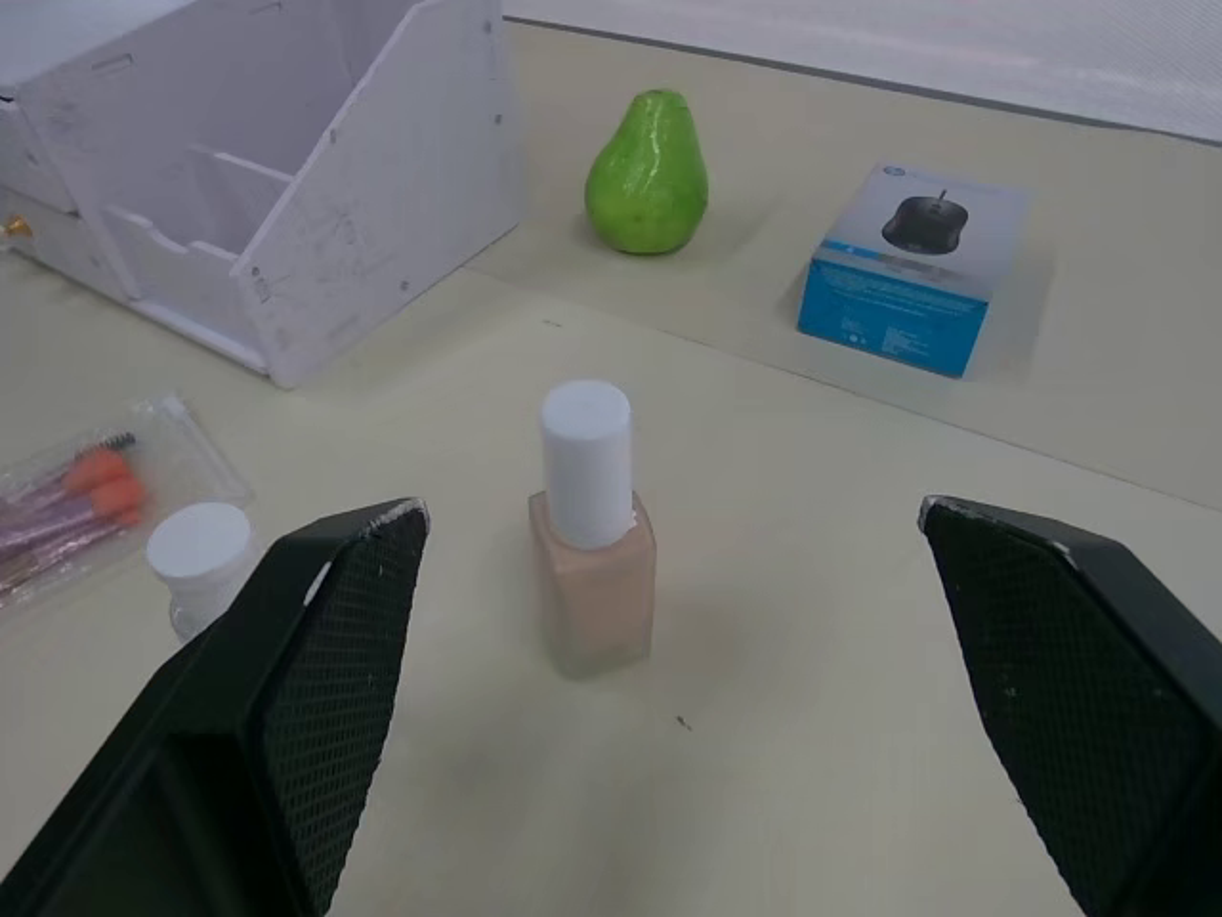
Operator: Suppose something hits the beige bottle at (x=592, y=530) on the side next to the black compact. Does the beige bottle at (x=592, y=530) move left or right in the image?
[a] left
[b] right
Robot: a
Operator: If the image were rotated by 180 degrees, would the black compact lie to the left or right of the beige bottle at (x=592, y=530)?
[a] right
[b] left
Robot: b
